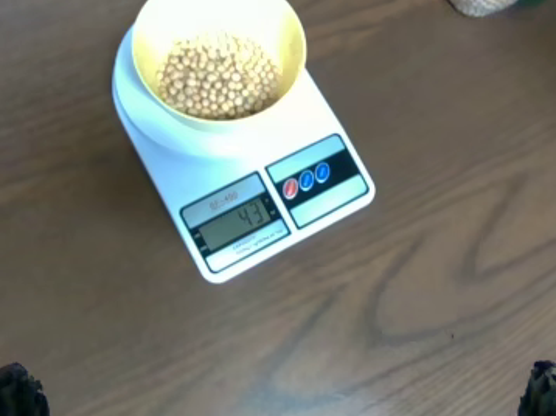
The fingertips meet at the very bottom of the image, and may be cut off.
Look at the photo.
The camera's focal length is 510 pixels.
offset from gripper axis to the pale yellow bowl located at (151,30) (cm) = left by 9.7 and up by 3.8
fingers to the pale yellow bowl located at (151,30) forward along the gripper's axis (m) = 0.311
